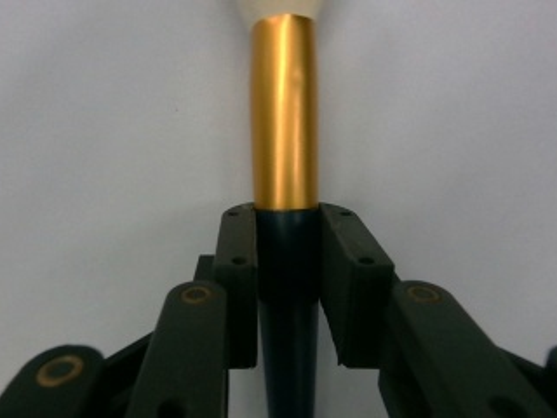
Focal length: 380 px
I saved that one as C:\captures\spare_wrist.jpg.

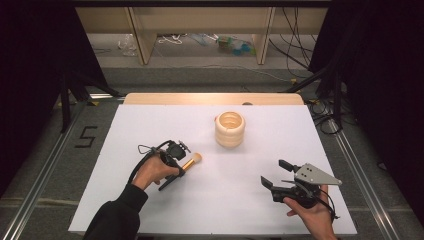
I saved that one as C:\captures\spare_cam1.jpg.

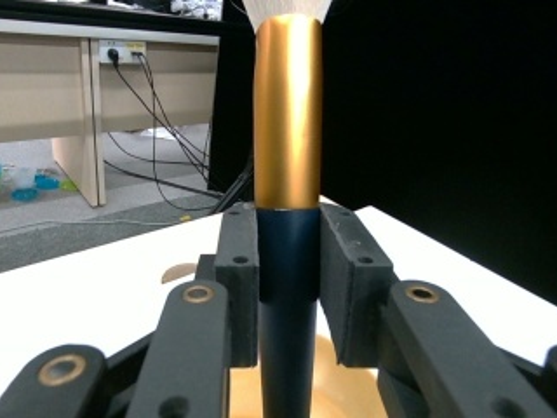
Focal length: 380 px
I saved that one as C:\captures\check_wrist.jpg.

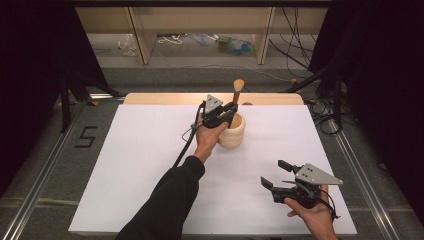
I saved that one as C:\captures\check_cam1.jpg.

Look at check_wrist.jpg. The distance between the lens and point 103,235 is 148.2 centimeters.
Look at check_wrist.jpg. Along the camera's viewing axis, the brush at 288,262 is 9.2 centimeters out.
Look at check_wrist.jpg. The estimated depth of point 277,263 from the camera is 9.2 centimeters.
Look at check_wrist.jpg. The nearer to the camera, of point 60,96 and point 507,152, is point 507,152.
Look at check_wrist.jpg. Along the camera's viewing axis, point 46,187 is 170.5 centimeters out.
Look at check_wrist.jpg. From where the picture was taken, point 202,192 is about 189.8 centimeters away.
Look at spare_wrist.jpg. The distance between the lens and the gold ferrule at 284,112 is 8.5 centimeters.
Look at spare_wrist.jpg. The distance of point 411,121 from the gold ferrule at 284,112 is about 5.1 centimeters.
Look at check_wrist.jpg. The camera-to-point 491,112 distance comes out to 80.0 centimeters.
